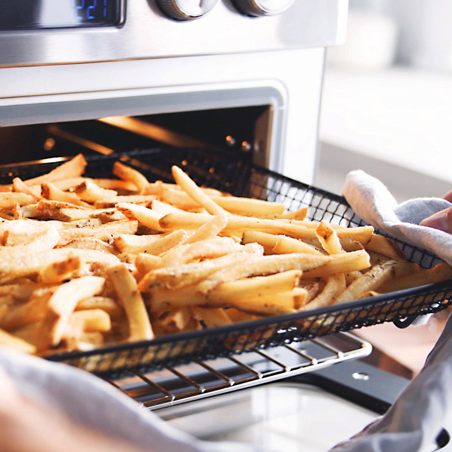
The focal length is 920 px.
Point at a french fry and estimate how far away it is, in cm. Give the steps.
Pixel: (264, 268)
Edges: (198, 285), (328, 256)
Apparent size = √((328 - 198)² + (285 - 256)²) = 133 px
Actual size ≈ 7.1 cm
Depth = focal length × actual size / apparent size = 920 × 7.1 / 133 = 49.1 cm
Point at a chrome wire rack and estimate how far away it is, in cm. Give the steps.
Pixel: (238, 370)
Edges: (115, 387), (370, 345)
Apparent size = √((370 - 115)² + (387 - 345)²) = 258 px
Actual size ≈ 18.1 cm
Depth = focal length × actual size / apparent size = 920 × 18.1 / 258 = 64.5 cm
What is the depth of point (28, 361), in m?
0.409
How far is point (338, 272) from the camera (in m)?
0.514
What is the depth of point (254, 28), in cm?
62.2
